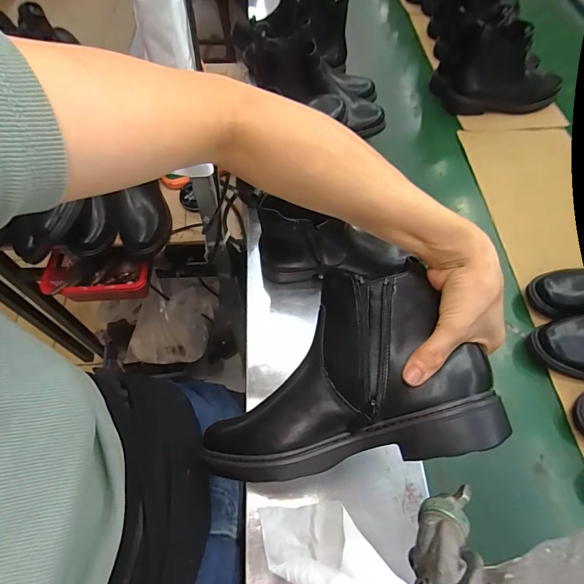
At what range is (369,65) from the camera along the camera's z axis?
3.806 feet

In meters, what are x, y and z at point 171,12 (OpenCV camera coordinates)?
(-0.117, -0.269, 0.368)

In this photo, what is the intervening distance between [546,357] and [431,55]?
33.97 inches

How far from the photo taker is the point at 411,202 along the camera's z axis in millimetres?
287

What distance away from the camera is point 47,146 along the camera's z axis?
17.1 centimetres

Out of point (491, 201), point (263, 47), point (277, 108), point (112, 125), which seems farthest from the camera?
point (491, 201)

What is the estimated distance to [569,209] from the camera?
0.774 m

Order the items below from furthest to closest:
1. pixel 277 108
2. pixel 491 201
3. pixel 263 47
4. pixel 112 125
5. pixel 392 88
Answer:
pixel 392 88 > pixel 491 201 > pixel 263 47 > pixel 277 108 > pixel 112 125

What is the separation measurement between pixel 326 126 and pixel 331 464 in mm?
261

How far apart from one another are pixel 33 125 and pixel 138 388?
0.942 feet

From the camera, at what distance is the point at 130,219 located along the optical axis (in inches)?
26.68

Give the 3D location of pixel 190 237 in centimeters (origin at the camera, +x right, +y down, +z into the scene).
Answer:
(-19.9, -10.6, 74.7)

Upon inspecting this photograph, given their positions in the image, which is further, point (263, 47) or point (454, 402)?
point (263, 47)

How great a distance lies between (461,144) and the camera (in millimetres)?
854

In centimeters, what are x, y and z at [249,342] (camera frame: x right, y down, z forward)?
(-8.6, 10.2, 76.8)

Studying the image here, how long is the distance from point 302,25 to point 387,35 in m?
0.625

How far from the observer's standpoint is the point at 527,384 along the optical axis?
58.2cm

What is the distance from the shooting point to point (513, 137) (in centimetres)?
83.0

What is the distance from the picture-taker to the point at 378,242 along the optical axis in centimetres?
51.6

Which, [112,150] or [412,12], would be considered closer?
[112,150]

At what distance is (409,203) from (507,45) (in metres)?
0.723

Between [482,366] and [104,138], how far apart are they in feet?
1.039

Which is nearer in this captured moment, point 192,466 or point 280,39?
point 192,466
